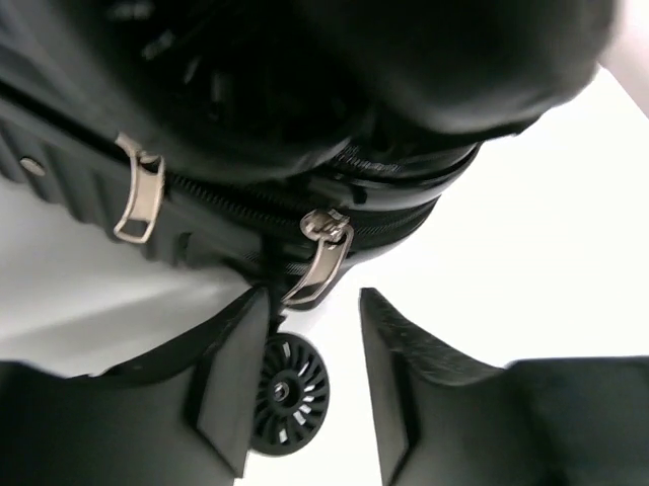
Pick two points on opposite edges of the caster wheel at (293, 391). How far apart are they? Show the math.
True size ≈ 5.6 cm
Opposite edges: (284, 455), (302, 339)
Size in pixels = √((302 - 284)² + (455 - 339)²) = 117 px
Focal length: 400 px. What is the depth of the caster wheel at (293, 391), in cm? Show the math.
Depth = focal length · true size / size in pixels = 400 · 5.6 / 117 = 19.1 cm
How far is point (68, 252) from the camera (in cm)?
20.7
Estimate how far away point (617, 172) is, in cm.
43.2
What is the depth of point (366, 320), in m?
0.12
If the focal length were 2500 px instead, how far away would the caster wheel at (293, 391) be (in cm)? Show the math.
Depth = focal length · true size / size in pixels = 2500 · 5.6 / 117 = 119.7 cm
